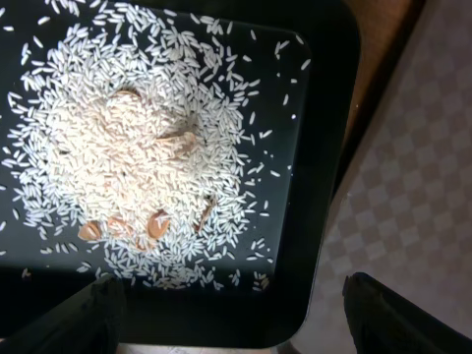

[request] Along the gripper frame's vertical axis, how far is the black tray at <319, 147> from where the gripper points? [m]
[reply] up: 0.010 m
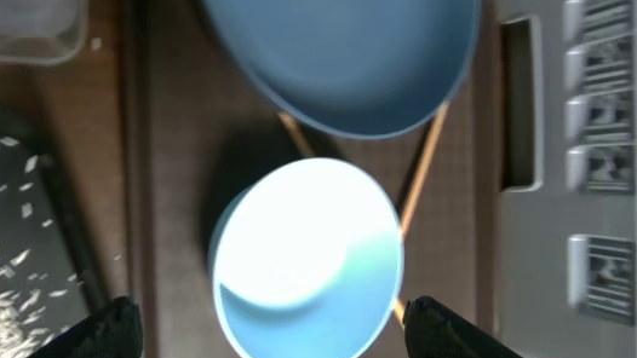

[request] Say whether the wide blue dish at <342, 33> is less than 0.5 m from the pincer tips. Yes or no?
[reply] yes
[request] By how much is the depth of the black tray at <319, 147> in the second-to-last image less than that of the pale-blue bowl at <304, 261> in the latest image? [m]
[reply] 0.081 m
